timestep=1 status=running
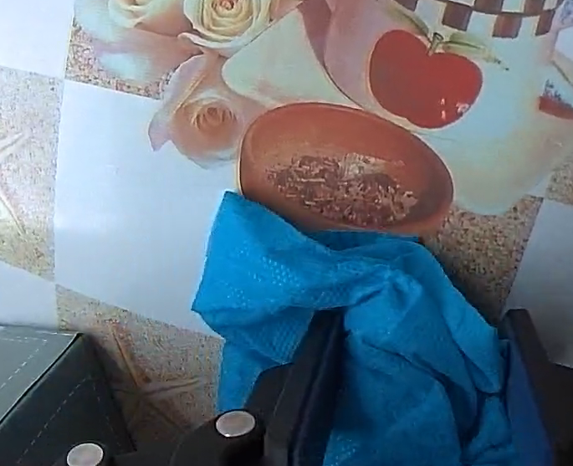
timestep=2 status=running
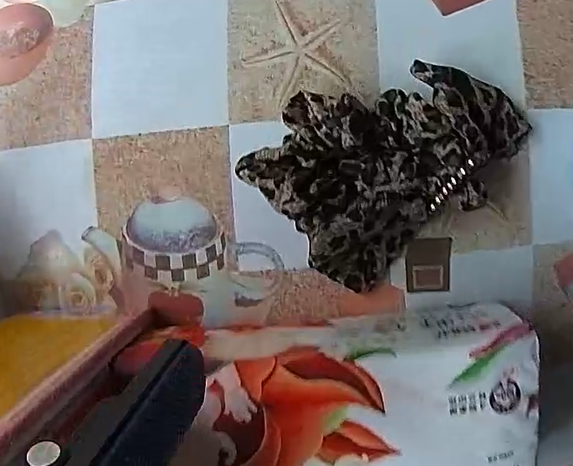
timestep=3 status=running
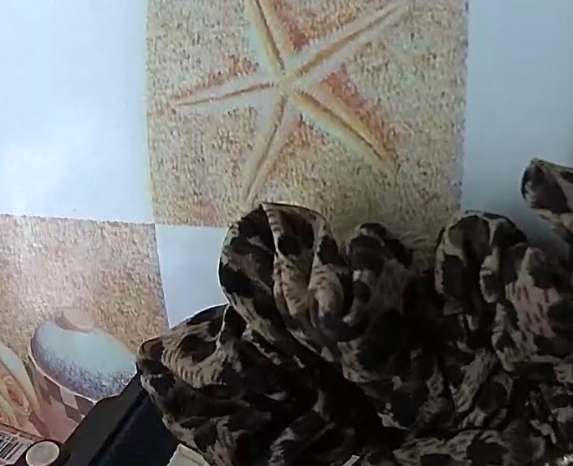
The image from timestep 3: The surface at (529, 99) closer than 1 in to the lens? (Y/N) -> N
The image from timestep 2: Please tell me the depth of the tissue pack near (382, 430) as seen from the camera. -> The tissue pack near (382, 430) sits about 6.2 in away.
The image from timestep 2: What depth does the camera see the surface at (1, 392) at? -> Somewhere near 5.2 in.
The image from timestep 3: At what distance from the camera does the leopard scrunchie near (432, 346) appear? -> I'd say 3.1 in.
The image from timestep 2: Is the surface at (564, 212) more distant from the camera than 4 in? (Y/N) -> Y
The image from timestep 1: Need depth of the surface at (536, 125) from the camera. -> 4.2 in from the camera.
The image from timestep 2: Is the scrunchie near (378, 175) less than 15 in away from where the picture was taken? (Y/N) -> Y
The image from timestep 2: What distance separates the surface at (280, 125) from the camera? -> About 8.3 in.
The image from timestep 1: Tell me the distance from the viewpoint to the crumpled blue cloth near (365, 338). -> Close to 4.5 in.
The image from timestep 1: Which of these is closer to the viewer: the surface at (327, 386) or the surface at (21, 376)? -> The surface at (327, 386) is closer to the camera.
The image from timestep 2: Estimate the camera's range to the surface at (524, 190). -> It's about 8.1 in away.
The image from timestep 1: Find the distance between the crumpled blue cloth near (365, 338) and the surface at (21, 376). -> Estimated: 3.9 in.
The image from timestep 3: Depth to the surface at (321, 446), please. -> Somewhere near 3.3 in.
